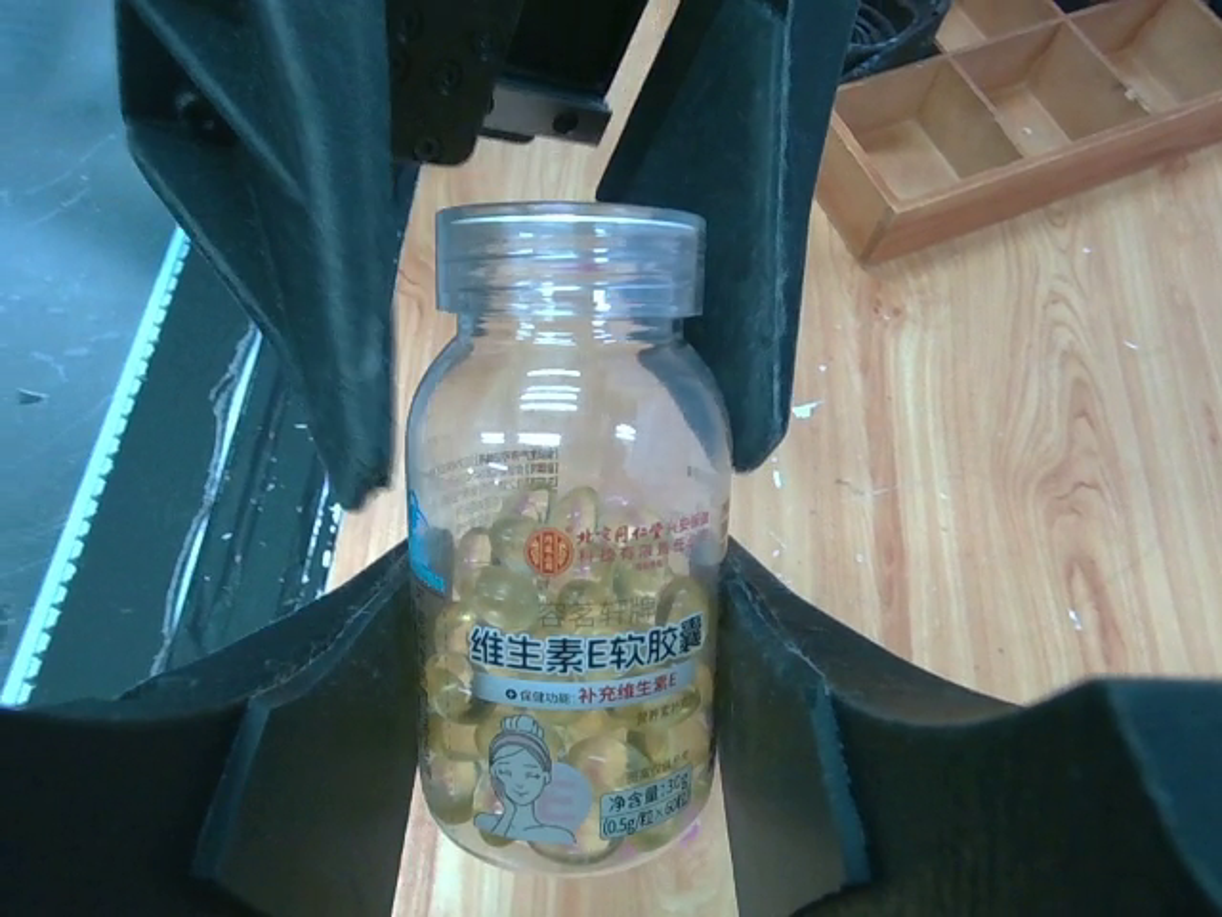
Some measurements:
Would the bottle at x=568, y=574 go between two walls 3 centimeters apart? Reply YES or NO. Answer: NO
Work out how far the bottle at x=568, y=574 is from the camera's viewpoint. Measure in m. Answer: 0.103 meters
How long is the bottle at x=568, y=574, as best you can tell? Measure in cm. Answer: 9.7 centimeters
